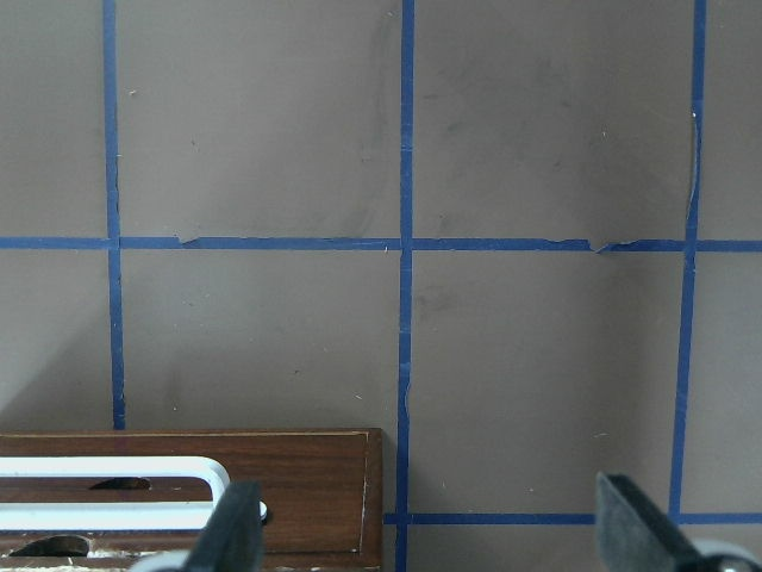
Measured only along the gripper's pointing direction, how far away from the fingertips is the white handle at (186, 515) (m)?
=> about 0.139 m
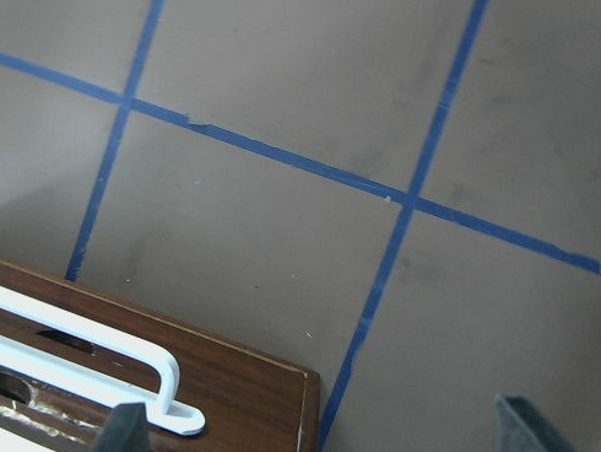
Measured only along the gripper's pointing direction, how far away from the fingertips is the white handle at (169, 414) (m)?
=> about 0.144 m
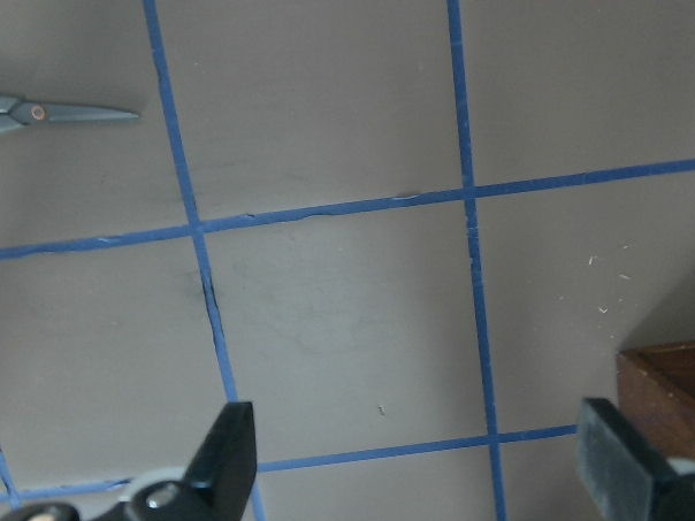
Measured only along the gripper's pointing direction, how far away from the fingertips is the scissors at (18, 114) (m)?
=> about 0.299 m
